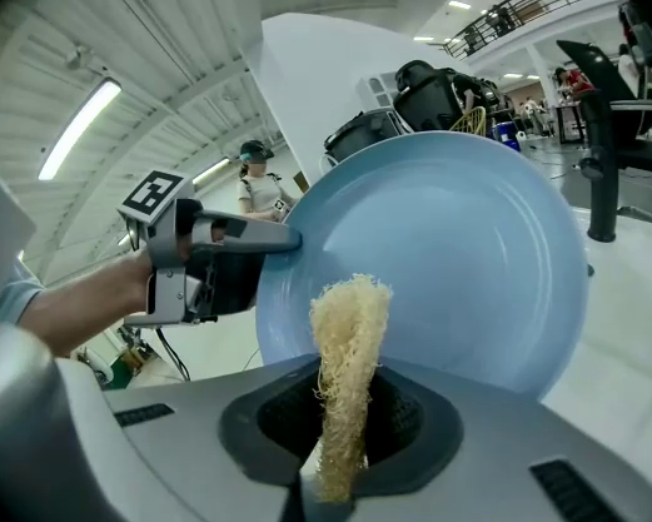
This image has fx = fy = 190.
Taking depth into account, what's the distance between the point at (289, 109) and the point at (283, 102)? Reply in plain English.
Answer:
Close to 3.8 in.
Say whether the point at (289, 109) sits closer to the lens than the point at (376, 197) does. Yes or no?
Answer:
No.
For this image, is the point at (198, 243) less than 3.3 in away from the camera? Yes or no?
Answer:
No.
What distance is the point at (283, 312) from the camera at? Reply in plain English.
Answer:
About 7.6 in.
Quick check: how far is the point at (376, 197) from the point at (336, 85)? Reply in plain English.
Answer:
116.2 in or so.
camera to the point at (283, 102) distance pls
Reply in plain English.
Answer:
It's about 56.2 in away.
